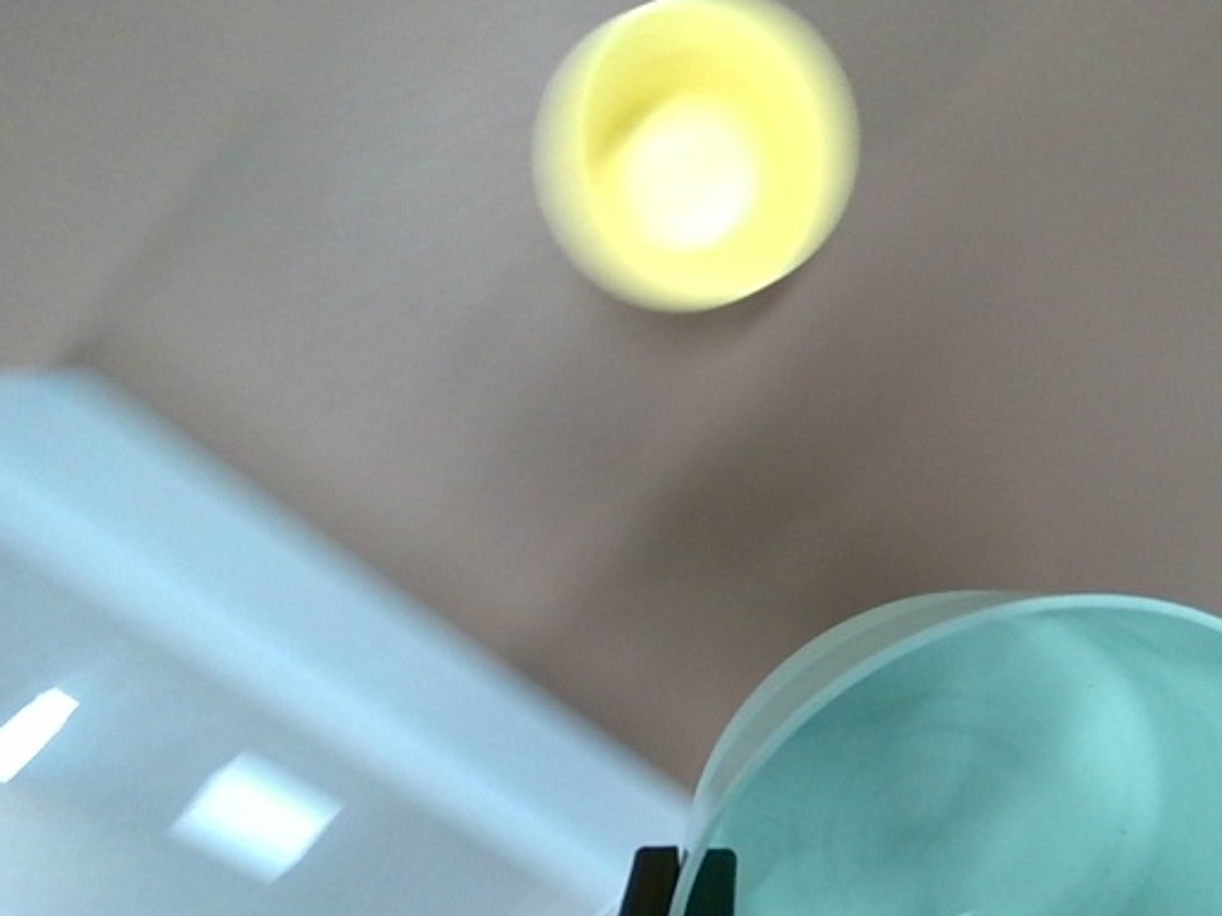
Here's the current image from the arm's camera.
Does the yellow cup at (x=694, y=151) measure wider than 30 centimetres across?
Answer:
no
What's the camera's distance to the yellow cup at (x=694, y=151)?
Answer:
12 inches
